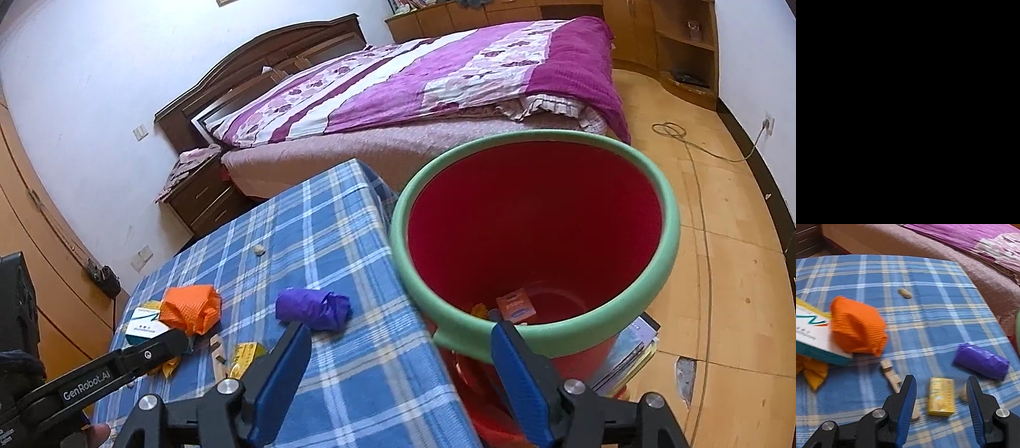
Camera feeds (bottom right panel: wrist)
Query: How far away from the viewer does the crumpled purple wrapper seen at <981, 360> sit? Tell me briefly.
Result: Around 20.6 cm.
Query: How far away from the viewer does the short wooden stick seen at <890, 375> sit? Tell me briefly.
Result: Around 20.0 cm.
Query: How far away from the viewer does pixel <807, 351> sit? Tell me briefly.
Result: Around 16.1 cm.
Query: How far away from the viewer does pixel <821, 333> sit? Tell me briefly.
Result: Around 17.6 cm.
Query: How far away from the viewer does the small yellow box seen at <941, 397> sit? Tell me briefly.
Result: Around 17.6 cm.
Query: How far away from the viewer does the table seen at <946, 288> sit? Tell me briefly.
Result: Around 33.3 cm.
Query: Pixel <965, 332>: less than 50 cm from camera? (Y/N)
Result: Y.
